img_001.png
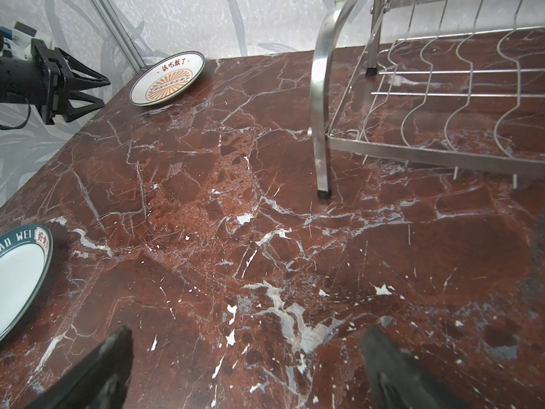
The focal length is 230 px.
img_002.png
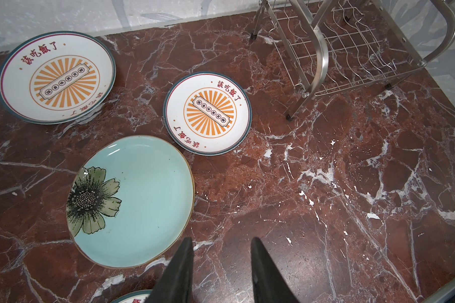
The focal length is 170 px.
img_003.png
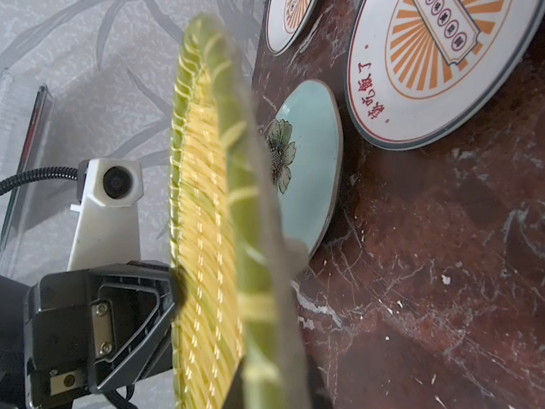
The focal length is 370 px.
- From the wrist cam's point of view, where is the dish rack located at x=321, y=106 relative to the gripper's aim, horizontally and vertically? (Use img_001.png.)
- 60 mm right / 72 mm up
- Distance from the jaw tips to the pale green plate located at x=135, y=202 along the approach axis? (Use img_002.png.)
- 161 mm
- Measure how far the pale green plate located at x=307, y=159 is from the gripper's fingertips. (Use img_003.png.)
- 312 mm
